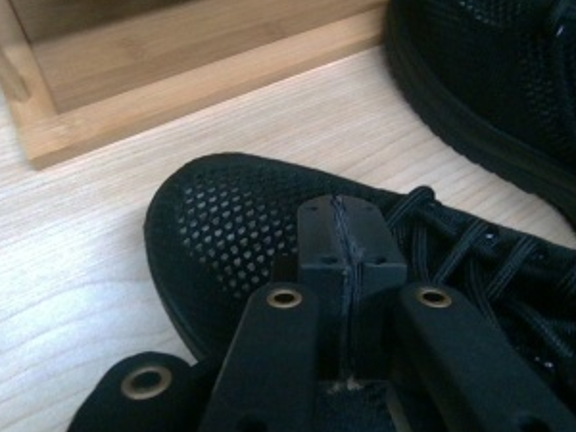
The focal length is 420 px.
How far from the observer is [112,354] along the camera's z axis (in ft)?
0.569

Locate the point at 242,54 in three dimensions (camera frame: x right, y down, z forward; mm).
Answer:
(-26, -94, 245)

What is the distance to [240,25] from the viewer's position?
0.259m

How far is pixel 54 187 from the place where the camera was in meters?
0.205

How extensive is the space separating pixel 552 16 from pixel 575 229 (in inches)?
4.31

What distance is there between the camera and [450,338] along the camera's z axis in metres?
0.063

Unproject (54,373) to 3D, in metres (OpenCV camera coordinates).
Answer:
(-0.094, 0.064, 0.169)

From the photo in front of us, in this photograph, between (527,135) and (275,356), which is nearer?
(275,356)

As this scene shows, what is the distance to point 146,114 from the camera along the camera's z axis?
219 millimetres

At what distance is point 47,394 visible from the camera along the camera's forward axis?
0.165 meters

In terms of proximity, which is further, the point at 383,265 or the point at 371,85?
the point at 371,85

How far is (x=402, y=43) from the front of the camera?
0.785 ft

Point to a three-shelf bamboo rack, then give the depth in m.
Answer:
(177, 66), 0.240 m

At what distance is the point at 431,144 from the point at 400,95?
3.8 cm

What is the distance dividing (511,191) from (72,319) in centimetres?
22.8

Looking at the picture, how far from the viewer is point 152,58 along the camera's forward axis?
24.1 centimetres

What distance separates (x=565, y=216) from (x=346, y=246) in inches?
7.56

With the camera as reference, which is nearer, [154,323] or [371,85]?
[154,323]
